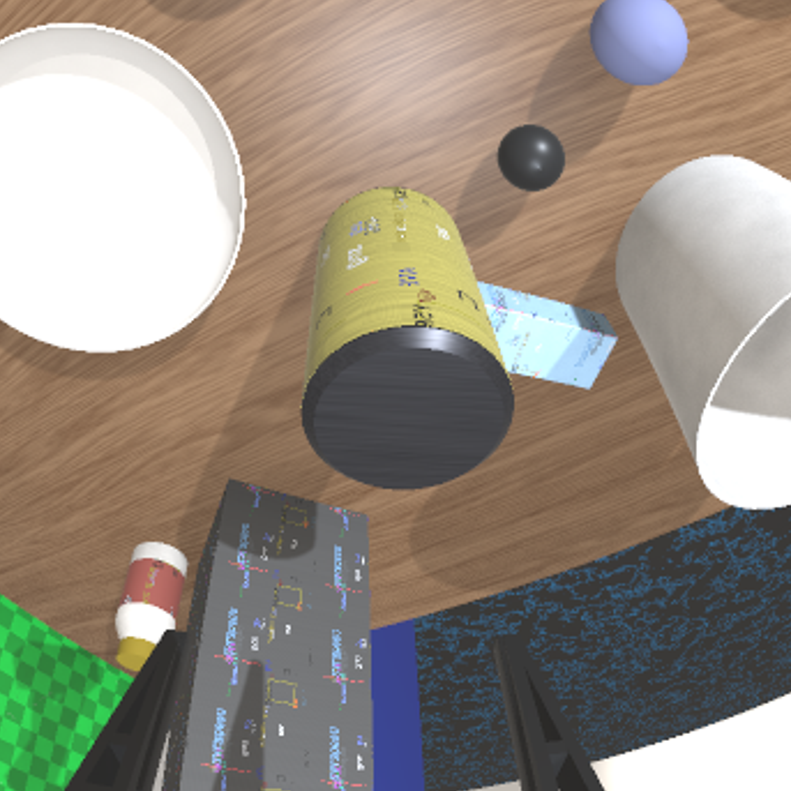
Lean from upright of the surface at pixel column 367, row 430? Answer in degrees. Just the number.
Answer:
90
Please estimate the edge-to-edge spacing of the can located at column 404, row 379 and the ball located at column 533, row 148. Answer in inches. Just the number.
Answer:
1.2
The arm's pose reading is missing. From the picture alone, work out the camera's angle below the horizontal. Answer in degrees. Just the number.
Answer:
50
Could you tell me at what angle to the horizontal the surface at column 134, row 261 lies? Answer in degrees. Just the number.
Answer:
0
